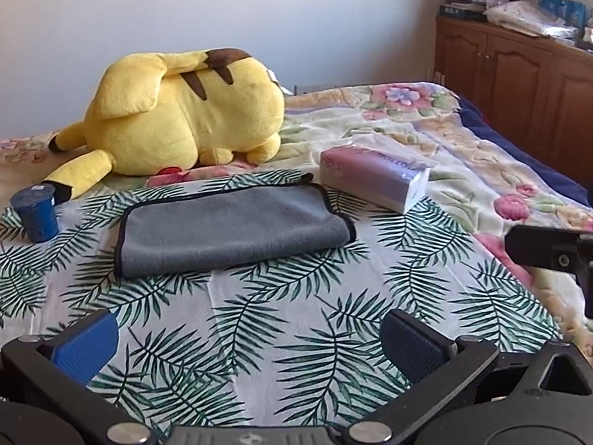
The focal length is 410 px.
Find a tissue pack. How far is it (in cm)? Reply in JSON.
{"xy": [375, 177], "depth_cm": 57.5}
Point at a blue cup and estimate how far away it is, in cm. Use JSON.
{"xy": [35, 213], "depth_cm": 50.6}
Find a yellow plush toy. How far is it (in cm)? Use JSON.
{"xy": [182, 117], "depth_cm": 72.5}
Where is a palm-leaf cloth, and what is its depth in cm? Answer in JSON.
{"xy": [248, 332], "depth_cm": 38.9}
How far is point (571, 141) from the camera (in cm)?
108.7
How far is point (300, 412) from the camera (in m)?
0.302
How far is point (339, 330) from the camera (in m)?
0.386
